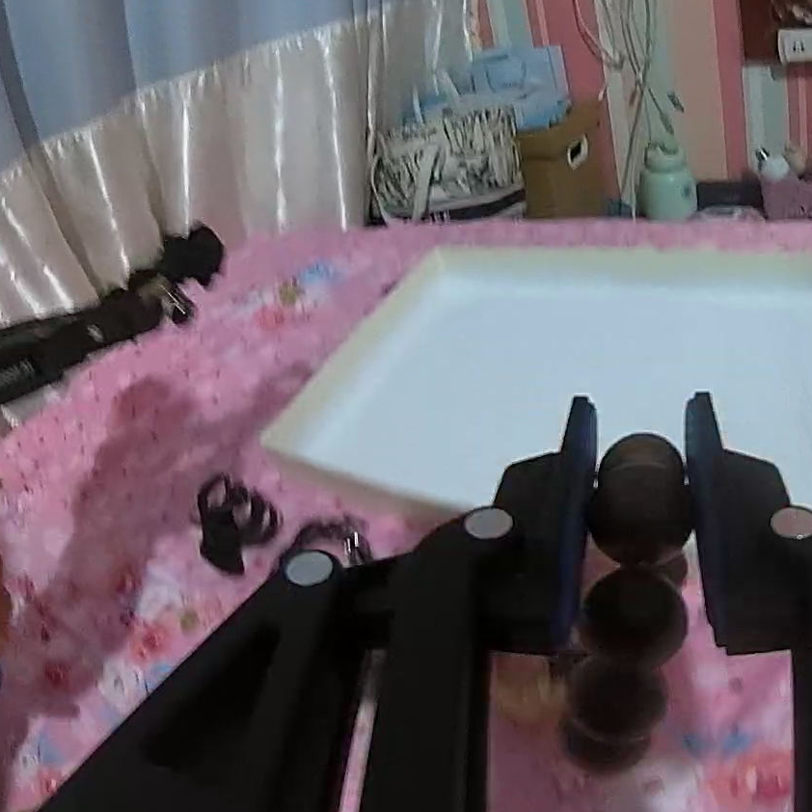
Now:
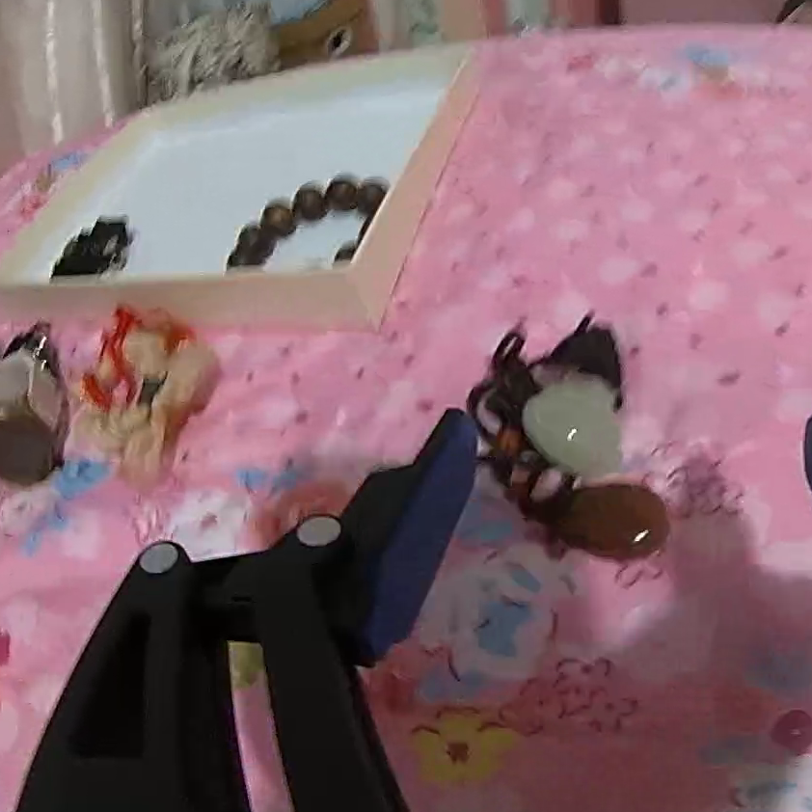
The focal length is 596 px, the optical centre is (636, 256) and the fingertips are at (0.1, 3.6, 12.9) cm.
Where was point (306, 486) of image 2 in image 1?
[759, 752]
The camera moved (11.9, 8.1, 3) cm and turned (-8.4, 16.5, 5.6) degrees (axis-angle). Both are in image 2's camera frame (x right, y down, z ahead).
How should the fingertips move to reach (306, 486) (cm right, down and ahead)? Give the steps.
Same point in image 1: (759, 752)
Lens distortion: too large to triangulate
Depth ≈ 16.2 cm
Right of the camera ≈ -10.8 cm
Down from the camera ≈ 7.5 cm
Offset = (right, down, depth) − fingertips = (-10.8, 7.5, 16.2) − (0.1, 3.6, 12.9) = (-10.9, 3.9, 3.3) cm
If I closed now, would that point be between the fingertips? no
